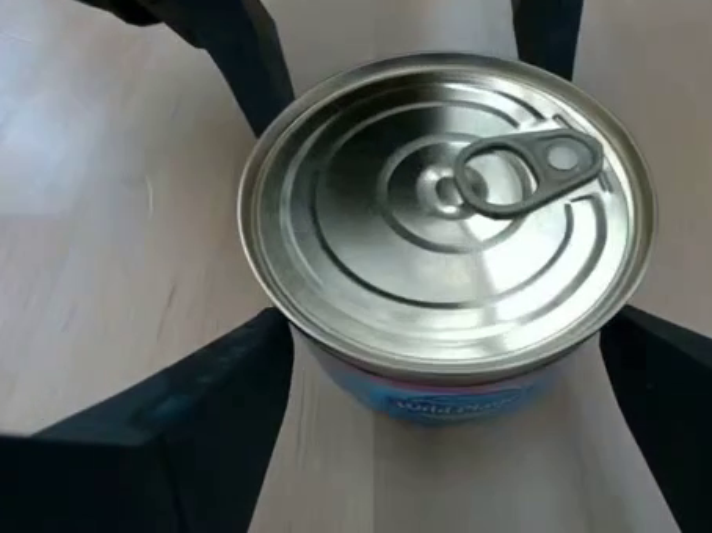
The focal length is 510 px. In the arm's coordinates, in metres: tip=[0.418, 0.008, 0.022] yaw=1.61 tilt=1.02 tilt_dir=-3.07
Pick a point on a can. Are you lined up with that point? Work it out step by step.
Can: at (449, 201)
Spot straight below the gripper: (445, 337)
Gap right in the image: about 0.002 m
Gap up in the image: about 0.022 m
Image right, in the arm's axes = (cos(yaw), sin(yaw)) = (cos(1.61), sin(1.61)) = (-0.039, 0.999)
Image up, in the arm's axes = (-sin(yaw), cos(yaw)) = (-0.999, -0.039)
Move = gap right * image right + gap up * image up = 0.002 * (-0.039, 0.999) + 0.022 * (-0.999, -0.039) = (-0.022, 0.001) m
Target = tip + move = (0.418, 0.008) + (-0.022, 0.001) = (0.396, 0.009) m
Distance to move = sqrt((-0.022)^2 + 0.001^2) = 0.022 m
Lined up (within 0.02 m)? 0.022 >= 0.02, so no
